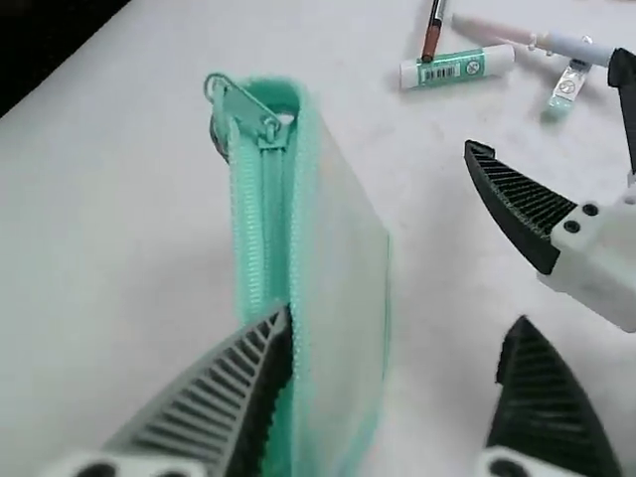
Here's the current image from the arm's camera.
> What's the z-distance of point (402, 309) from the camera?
33.2 cm.
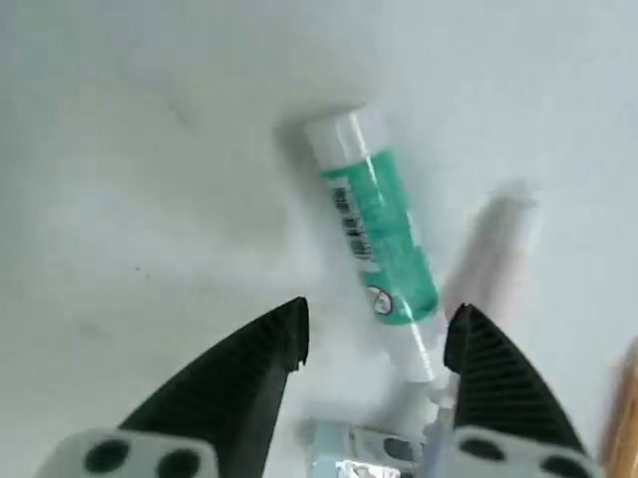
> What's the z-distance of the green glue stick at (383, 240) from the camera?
14.0 cm.
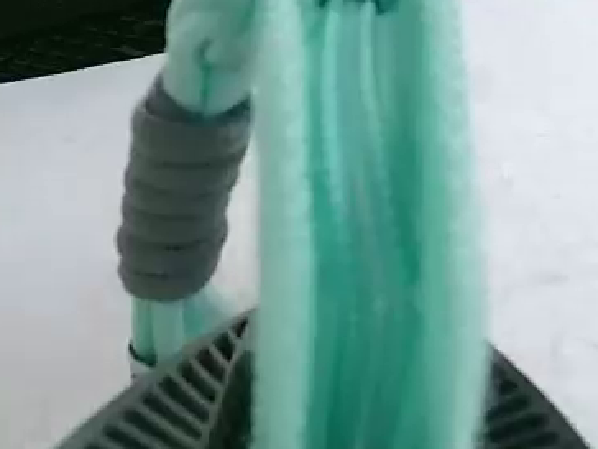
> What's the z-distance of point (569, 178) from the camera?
36.0 cm.
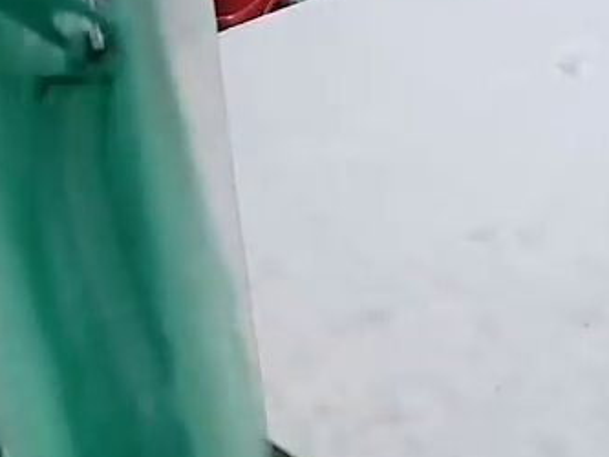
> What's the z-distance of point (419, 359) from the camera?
30.5 cm.
